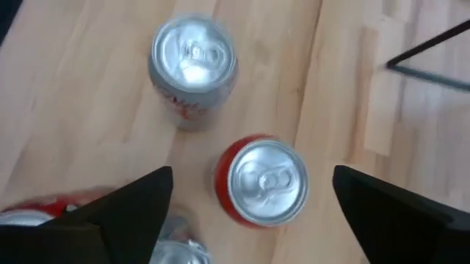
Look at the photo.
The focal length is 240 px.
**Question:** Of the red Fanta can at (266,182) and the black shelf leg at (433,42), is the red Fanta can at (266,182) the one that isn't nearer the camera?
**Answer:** No.

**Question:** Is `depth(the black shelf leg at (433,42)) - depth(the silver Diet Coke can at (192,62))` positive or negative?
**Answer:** Positive.

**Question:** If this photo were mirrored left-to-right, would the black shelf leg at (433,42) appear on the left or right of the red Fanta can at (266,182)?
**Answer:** Left.

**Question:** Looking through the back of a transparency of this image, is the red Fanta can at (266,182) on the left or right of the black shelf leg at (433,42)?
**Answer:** Right.

